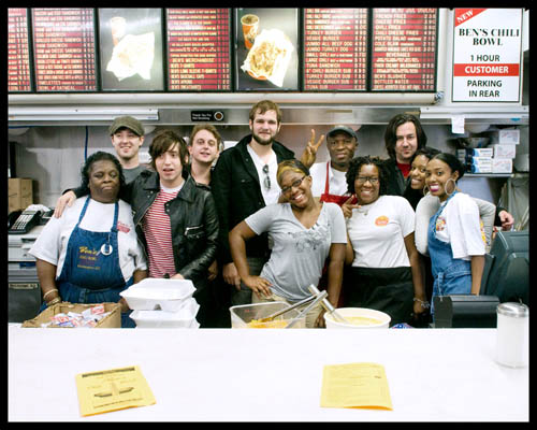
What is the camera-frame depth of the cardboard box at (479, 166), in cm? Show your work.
Opposite edges: (466, 166), (492, 166)
Real span across the view ≈ 19.8 cm
Span in the image = 492 − 466 = 26 px
Focal length ≈ 440 px
Depth = focal length × real span ÷ span in the image = 440 × 19.8 ÷ 26 = 335.1 cm
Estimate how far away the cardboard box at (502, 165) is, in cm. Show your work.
Opposite edges: (492, 166), (513, 166)
Real span across the view ≈ 16.0 cm
Span in the image = 513 − 492 = 21 px
Depth = focal length × real span ÷ span in the image = 440 × 16.0 ÷ 21 = 335.2 cm
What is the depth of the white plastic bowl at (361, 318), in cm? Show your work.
Opposite edges: (324, 318), (391, 318)
Real span across the view ≈ 23.5 cm
Span in the image = 391 − 324 = 67 px
Depth = focal length × real span ÷ span in the image = 440 × 23.5 ÷ 67 = 154.3 cm
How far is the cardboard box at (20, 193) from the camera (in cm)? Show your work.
Opposite edges: (20, 178), (20, 210)
Real span across the view ≈ 26.4 cm
Span in the image = 210 − 178 = 32 px
Depth = focal length × real span ÷ span in the image = 440 × 26.4 ÷ 32 = 363.0 cm
